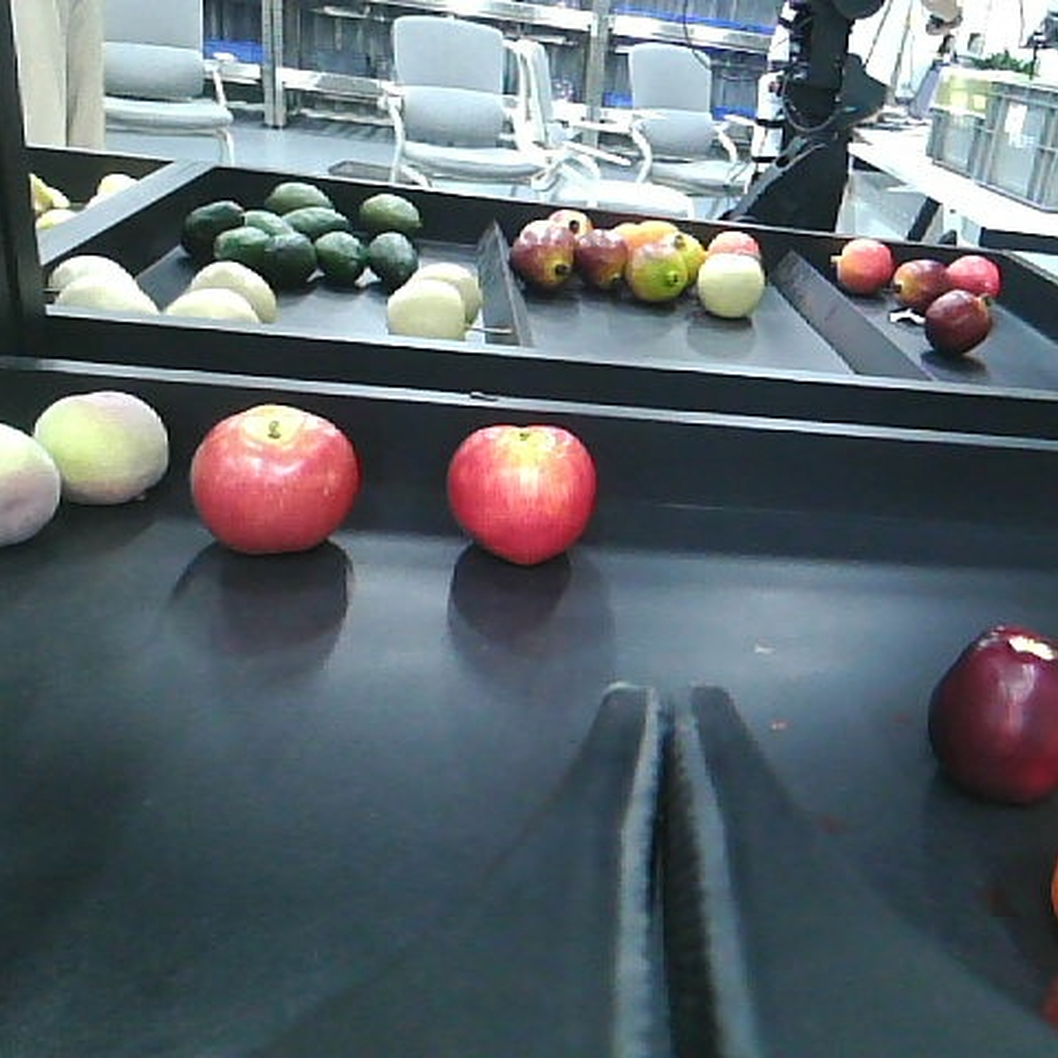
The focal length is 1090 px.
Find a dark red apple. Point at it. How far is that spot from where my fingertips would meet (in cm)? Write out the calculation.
Where the fingertips would meet: at (668, 767), depth ≈ 12.0 cm
Dark red apple: at (1010, 699), depth ≈ 53.5 cm
Forward = object depth - fingertip depth = 53.5 - 12.0 = 41.5 cm
Right of the fingertips ≈ 16.7 cm
Down from the fingertips ≈ 7.0 cm
Straight-line distance = sqrt(forward^2 + right^2 + down^2) = sqrt(41.5^2 + 16.7^2 + 7.0^2) = 45.3 cm
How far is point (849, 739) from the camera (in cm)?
60.0
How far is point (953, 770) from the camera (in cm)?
56.0
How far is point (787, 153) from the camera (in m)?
2.538
